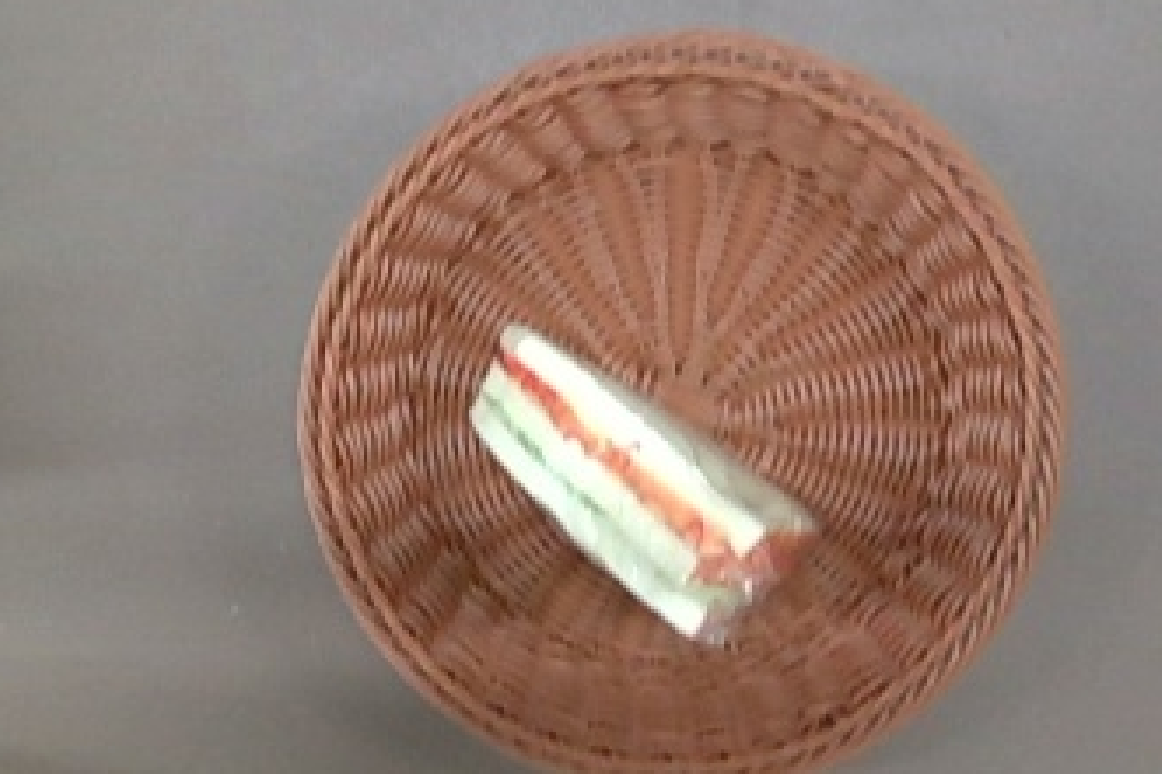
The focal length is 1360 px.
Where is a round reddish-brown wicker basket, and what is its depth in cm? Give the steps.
Pixel: (897, 218)
Edges: (299, 411), (1062, 411)
Size in the image = 1062 - 299 = 763 px
Real size ≈ 29.1 cm
Depth = focal length × real size / size in the image = 1360 × 29.1 / 763 = 51.9 cm
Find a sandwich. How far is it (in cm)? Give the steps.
Pixel: (638, 485)
Edges: (574, 544), (667, 417)
Size in the image = √((667 - 574)² + (544 - 417)²) = 157 px
Real size ≈ 5.6 cm
Depth = focal length × real size / size in the image = 1360 × 5.6 / 157 = 48.5 cm
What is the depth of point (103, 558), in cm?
58.7
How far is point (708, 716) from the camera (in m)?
0.562
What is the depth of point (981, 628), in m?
0.531
